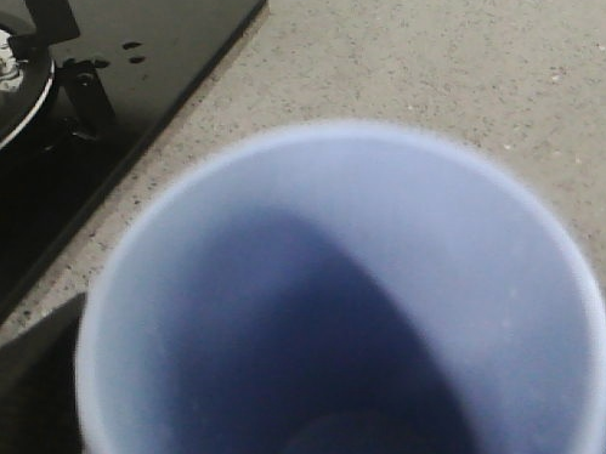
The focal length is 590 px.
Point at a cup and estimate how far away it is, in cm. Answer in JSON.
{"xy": [354, 294], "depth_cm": 13.8}
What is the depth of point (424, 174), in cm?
11.7
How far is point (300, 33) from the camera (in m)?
0.360
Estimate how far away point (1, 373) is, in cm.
7.9
